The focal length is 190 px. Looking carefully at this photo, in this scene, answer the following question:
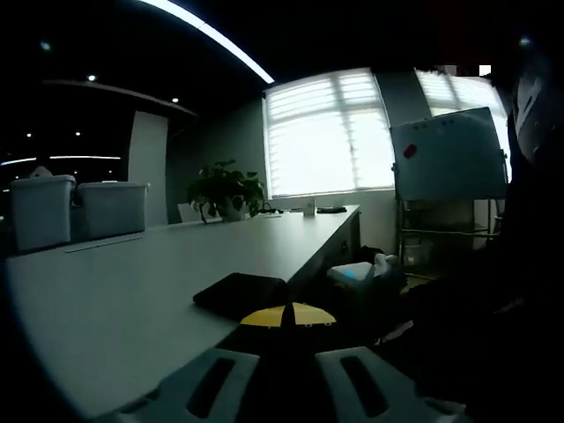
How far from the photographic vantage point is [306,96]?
2.308m

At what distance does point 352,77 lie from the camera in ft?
6.602

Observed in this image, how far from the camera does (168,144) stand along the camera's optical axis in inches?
140.14

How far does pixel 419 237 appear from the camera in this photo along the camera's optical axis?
141.2 cm

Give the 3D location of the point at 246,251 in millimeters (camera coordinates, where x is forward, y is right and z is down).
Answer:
(285, -65, 59)

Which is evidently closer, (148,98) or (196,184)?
(196,184)

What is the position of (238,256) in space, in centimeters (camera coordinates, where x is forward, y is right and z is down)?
(25.8, -7.1, 6.1)

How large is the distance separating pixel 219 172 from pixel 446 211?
6.435ft

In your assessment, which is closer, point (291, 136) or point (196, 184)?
point (196, 184)

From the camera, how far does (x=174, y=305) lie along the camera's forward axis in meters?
0.112

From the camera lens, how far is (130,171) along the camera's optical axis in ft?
6.615

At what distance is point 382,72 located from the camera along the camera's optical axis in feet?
5.917

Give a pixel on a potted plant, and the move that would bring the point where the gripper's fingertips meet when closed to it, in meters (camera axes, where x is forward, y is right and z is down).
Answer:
(225, 189), offset (0.755, -0.305, -0.170)

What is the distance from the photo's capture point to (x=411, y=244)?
4.764 ft

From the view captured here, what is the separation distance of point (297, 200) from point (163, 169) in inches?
91.69

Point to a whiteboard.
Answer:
(449, 154)

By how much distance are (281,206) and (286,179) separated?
1.244ft

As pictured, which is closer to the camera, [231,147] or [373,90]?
[373,90]

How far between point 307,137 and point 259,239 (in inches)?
89.04

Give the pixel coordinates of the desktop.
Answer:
(131, 282)
